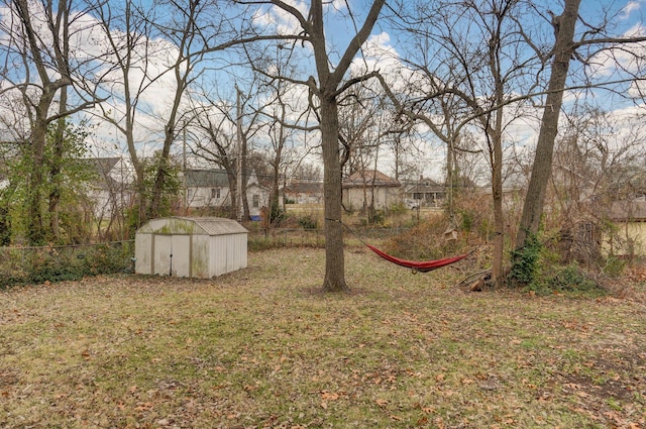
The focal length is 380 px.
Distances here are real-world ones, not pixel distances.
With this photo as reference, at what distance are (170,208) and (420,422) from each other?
10998 mm

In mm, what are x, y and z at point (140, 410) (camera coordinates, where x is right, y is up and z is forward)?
(-1473, -1583, 3102)

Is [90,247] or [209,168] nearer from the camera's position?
[90,247]

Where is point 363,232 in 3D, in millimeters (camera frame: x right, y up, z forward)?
(1815, -807, 17031)

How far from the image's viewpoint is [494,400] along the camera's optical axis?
125 inches

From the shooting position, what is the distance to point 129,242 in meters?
10.5

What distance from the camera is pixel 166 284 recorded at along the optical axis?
881cm

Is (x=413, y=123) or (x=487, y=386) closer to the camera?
(x=487, y=386)

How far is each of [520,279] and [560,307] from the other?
1441 mm

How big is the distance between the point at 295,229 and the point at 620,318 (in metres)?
11.8

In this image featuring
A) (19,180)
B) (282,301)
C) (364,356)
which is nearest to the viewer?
(364,356)

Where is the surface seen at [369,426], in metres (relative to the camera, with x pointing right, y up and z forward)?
(0.35, -1.58, 2.87)

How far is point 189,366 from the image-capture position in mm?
3922

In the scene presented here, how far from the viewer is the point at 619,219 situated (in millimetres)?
10086

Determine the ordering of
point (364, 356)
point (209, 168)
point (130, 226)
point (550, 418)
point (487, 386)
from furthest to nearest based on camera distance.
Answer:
1. point (209, 168)
2. point (130, 226)
3. point (364, 356)
4. point (487, 386)
5. point (550, 418)

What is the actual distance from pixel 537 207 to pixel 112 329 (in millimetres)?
7766

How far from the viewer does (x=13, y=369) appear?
3.85 metres

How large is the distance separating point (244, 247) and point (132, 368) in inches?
293

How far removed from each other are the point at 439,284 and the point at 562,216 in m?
3.74

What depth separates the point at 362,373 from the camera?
12.2 ft

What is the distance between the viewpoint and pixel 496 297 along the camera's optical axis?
280 inches

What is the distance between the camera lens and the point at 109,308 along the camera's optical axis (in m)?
6.31

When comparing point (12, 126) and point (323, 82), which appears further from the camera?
point (12, 126)
